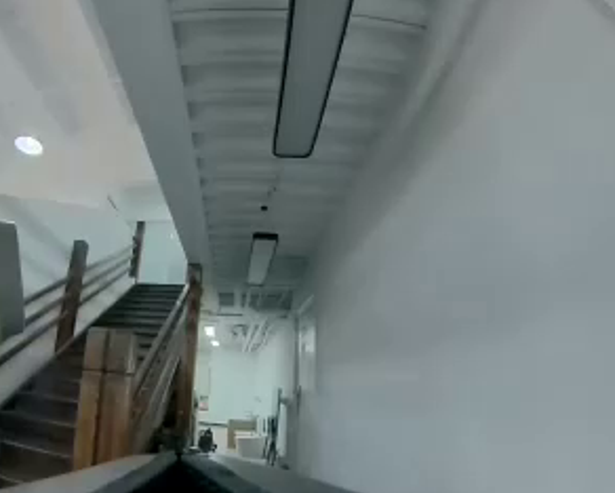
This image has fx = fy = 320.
### how far between the point at (354, 268) and the point at (22, 350)
(in feet) Leave out the unit.
9.8

### The point at (279, 28) and the point at (47, 272): which one is nearer to the camera?
point at (279, 28)

### Could you estimate how far the point at (354, 268) is from the camera in feet? Leave out the unit.
8.4

### Tell me how far into the scene the point at (365, 81) sits, measured from the camera. (in feet) Leave out the unit.
5.7

### For this image, determine the depth of the point at (413, 184). (in feet) Leave out the unit.
5.6

